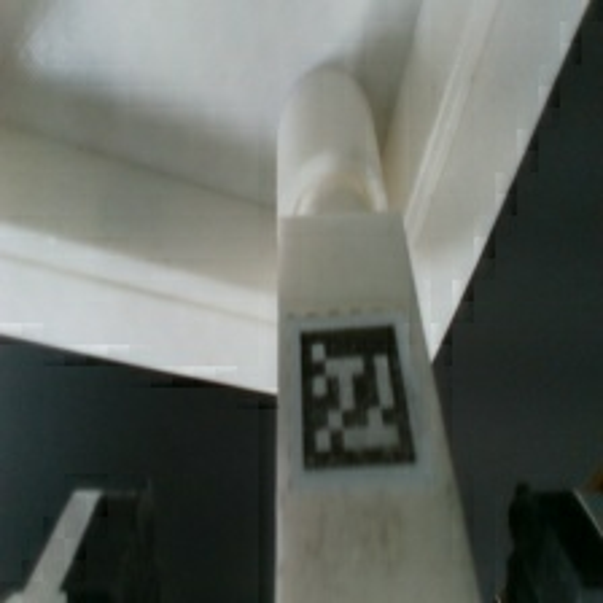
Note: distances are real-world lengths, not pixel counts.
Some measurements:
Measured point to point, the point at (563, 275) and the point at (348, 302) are 12.8cm apart.
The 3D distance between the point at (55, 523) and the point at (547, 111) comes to 27.2cm.
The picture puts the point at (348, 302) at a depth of 9.6cm.
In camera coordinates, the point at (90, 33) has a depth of 12.4cm.
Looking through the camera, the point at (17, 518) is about 24.2cm away.
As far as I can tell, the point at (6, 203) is 12.4cm from the camera.
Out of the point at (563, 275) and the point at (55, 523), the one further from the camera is the point at (55, 523).
